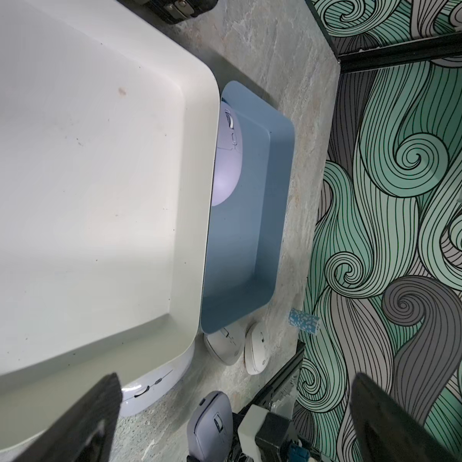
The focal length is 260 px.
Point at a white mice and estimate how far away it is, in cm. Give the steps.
Position in the image: (256, 342)
Edges: (256, 323), (256, 374)
Span in pixels = 374 - 323 = 51 px
True span ≈ 9.1 cm
Depth = focal length * true span / span in pixels = 260 * 9.1 / 51 = 46.4 cm
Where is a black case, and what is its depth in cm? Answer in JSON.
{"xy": [176, 15], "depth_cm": 21.5}
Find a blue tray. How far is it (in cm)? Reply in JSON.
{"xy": [245, 220], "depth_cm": 40.5}
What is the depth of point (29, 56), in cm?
16.6
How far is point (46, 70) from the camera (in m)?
0.174
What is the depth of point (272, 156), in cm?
42.3
